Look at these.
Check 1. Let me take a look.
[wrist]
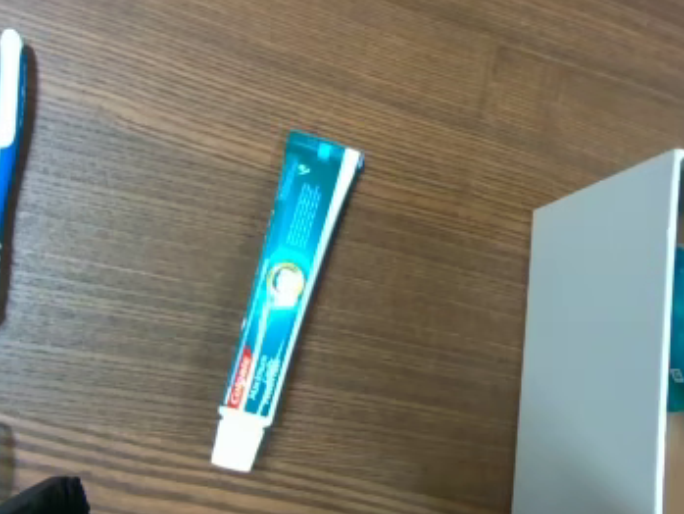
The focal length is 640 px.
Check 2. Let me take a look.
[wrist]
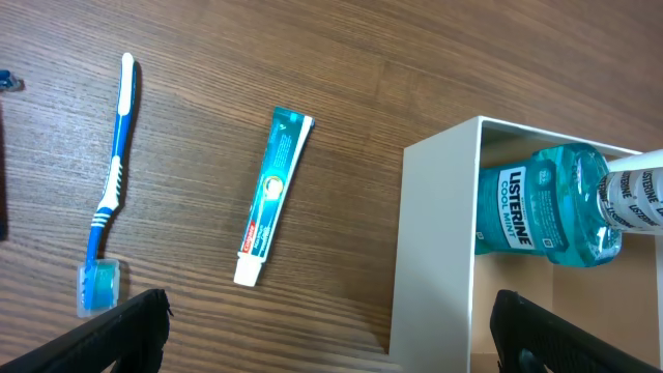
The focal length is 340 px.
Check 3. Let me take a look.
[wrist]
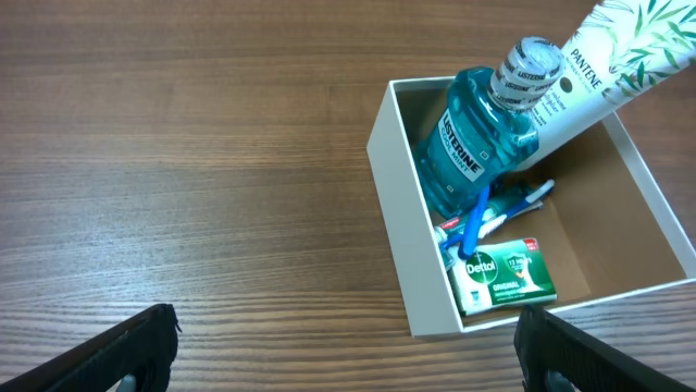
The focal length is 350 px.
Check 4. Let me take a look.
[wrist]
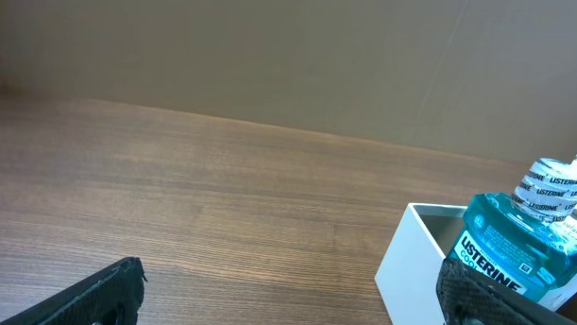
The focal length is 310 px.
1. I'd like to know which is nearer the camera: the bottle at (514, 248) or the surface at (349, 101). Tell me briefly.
The bottle at (514, 248), by the look of it.
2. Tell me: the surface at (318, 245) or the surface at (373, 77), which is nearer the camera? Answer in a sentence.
The surface at (318, 245) is nearer the lens.
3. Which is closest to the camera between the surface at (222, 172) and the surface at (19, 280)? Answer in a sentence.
The nearer one is the surface at (19, 280).
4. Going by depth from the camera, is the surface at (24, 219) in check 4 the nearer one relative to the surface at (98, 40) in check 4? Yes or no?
Yes
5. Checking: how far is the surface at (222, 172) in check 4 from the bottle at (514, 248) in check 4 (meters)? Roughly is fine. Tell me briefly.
Looks like 0.35 m.
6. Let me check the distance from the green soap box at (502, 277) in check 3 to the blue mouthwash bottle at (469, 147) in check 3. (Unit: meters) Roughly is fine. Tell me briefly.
Best guess: 0.12 m.
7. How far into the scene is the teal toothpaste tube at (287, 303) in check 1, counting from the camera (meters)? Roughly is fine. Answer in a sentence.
The teal toothpaste tube at (287, 303) in check 1 sits about 0.26 m away.
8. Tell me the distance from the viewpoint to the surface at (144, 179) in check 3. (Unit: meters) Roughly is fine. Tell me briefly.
Somewhere near 0.32 m.
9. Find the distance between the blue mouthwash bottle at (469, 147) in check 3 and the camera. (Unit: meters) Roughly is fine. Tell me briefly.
Close to 0.25 m.
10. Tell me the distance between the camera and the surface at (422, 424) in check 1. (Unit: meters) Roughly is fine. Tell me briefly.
Somewhere near 0.28 m.
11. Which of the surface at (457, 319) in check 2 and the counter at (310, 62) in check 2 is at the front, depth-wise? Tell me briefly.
the surface at (457, 319) in check 2
